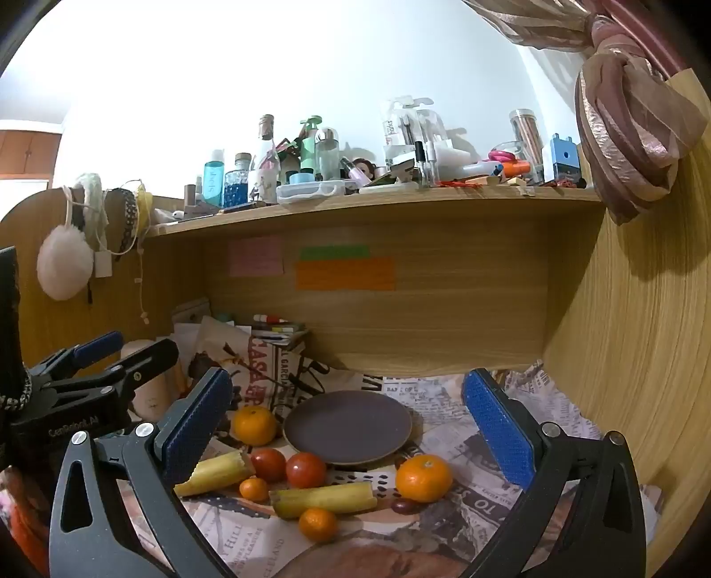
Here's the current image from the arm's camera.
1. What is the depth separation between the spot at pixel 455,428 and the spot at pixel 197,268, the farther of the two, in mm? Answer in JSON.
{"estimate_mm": 237}
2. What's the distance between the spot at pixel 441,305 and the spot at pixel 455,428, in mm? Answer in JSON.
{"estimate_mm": 236}
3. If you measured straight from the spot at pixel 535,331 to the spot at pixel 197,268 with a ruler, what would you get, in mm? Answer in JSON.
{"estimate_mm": 782}
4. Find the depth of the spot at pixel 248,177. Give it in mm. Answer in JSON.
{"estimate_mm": 382}
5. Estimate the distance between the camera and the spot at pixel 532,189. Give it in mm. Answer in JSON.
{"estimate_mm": 247}
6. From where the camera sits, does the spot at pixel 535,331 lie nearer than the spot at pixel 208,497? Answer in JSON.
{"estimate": false}
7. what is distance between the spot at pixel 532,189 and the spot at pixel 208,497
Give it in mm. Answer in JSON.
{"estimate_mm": 518}
